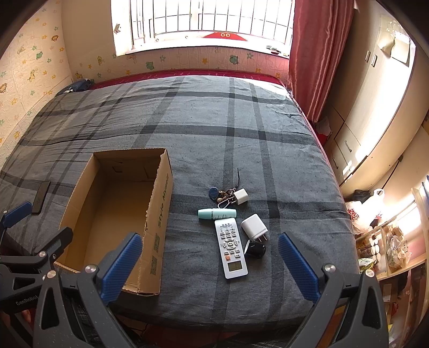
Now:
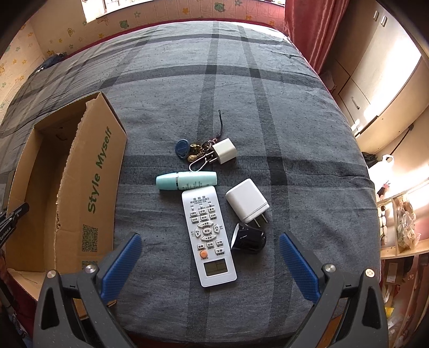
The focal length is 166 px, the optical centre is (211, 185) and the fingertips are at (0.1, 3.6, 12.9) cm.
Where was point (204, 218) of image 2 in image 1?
[228, 236]
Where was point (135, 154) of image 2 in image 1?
[180, 193]
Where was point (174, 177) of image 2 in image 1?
[210, 211]
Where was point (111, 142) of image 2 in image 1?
[168, 184]
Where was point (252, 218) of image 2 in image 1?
[257, 237]
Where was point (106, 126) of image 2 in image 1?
[167, 173]
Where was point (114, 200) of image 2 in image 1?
[166, 223]
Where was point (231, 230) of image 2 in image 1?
[244, 244]
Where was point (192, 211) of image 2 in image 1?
[221, 231]
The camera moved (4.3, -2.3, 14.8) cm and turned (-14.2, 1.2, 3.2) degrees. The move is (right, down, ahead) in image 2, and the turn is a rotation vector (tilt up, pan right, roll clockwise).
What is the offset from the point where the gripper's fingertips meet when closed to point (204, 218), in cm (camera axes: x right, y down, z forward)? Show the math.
Same point in image 1: (228, 236)
Lens distortion: too large to triangulate
Depth ≈ 21.2 cm
Right of the camera = (x − centre x) × depth / focal length = (204 − 211) × 21.2 / 166 = -0.9 cm
Down from the camera = (y − centre y) × depth / focal length = (218 − 185) × 21.2 / 166 = 4.2 cm
From the fingertips = (right, down, depth) − fingertips = (-0.9, 4.2, 21.2) − (0.1, 3.6, 12.9) = (-1.0, 0.6, 8.3) cm
Between the fingers? no
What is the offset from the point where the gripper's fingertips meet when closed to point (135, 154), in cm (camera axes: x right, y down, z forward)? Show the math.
Same point in image 1: (180, 193)
Lens distortion: too large to triangulate
Depth ≈ 26.5 cm
Right of the camera ≈ -13.5 cm
Down from the camera ≈ -5.6 cm
From the fingertips = (right, down, depth) − fingertips = (-13.5, -5.6, 26.5) − (0.1, 3.6, 12.9) = (-13.6, -9.2, 13.6) cm
Between the fingers? no
